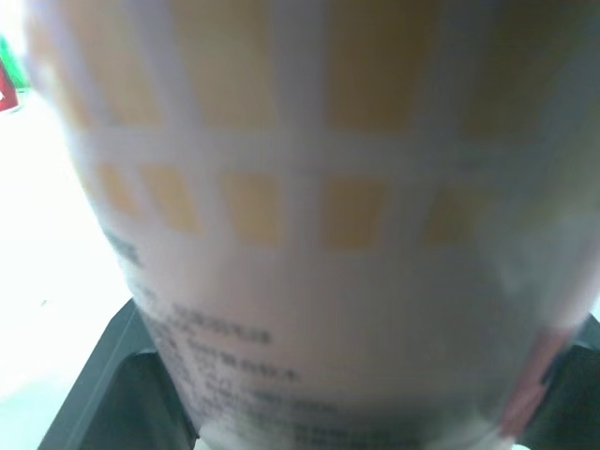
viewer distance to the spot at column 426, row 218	4.1 cm
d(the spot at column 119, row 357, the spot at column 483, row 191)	5.8 cm
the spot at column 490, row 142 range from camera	3.8 cm
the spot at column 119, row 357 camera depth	5.9 cm
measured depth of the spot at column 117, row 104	4.1 cm
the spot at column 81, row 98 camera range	4.4 cm
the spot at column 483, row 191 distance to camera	4.1 cm
